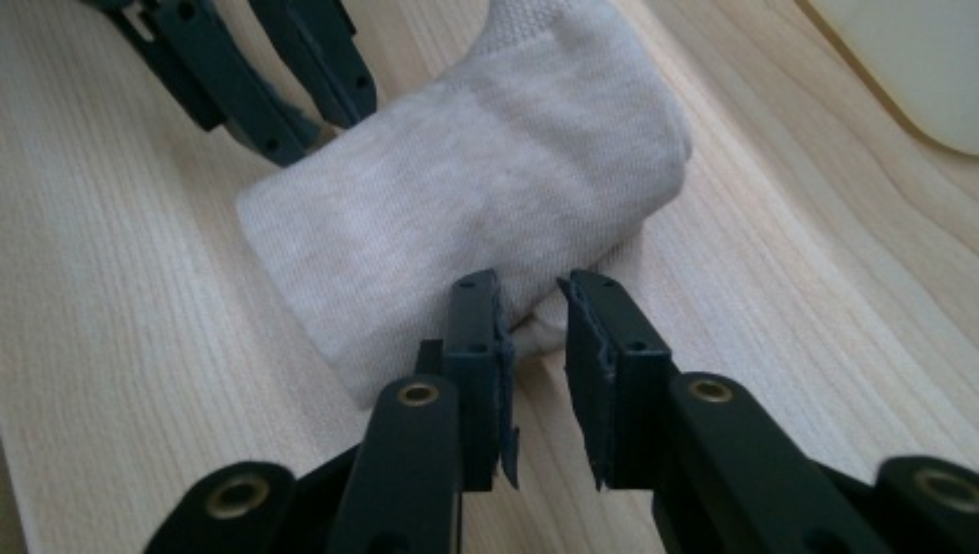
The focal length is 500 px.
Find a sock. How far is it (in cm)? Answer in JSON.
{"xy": [511, 167], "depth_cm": 9.9}
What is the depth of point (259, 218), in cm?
9.5
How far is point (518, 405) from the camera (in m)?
0.117
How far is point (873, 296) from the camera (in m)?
0.127
